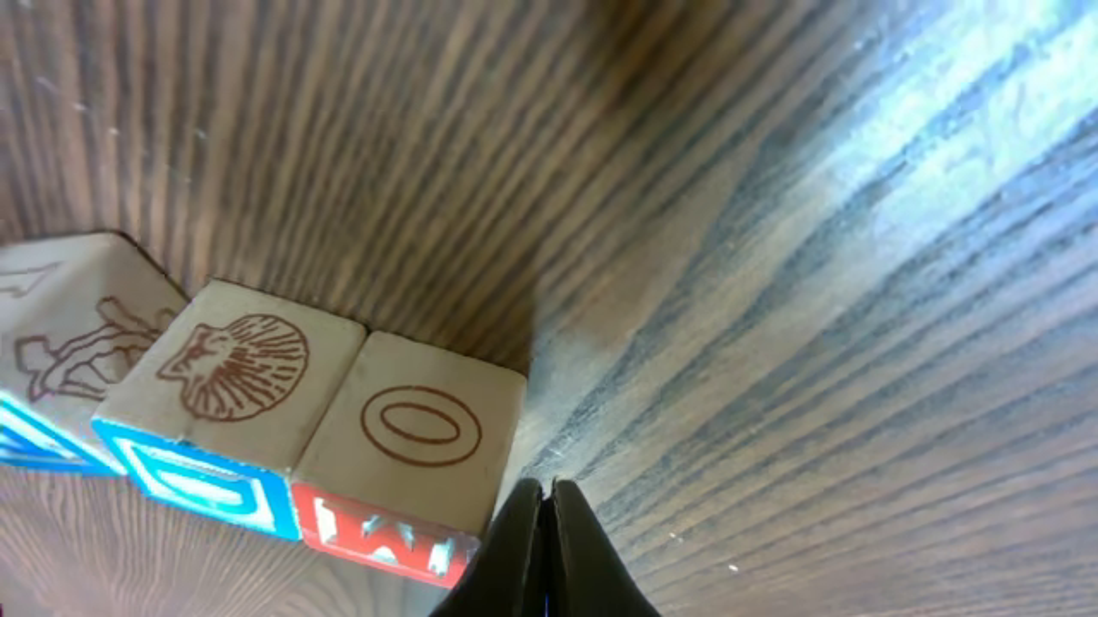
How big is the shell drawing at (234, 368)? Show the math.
Actual size ≈ 2.0 cm
Edge pixels: (190, 413), (283, 319)
Size in pixels = √((283 - 190)² + (413 - 319)²) = 132 px
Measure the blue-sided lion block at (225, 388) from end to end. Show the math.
Actual size ≈ 3.9 cm
Edge pixels: (187, 507), (256, 292)
Size in pixels = √((256 - 187)² + (507 - 292)²) = 226 px
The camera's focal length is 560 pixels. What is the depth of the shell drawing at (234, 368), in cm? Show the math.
Depth = focal length · actual size / size in pixels = 560 · 2.0 / 132 = 8.5 cm
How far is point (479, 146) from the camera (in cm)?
7.1
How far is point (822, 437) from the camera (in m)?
0.098
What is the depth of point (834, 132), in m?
0.061
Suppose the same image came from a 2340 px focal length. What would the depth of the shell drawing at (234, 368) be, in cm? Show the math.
Depth = focal length · actual size / size in pixels = 2340 · 2.0 / 132 = 35.5 cm
